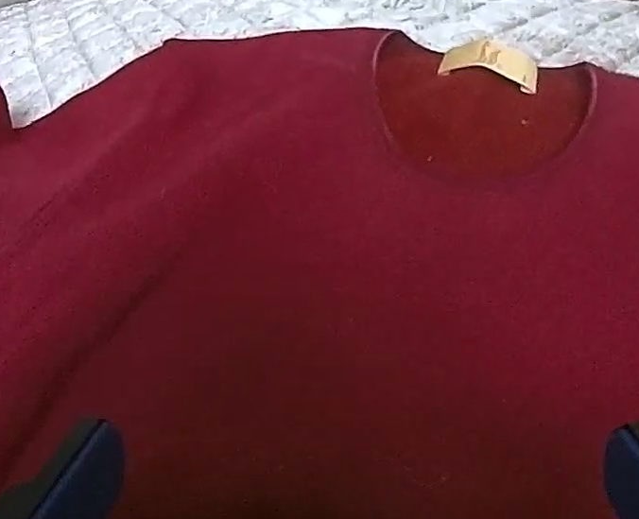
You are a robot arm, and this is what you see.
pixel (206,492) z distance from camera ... 152 mm.
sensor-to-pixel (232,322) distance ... 184 mm.
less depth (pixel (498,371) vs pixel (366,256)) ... Pixel (498,371).
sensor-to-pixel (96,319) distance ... 186 mm.
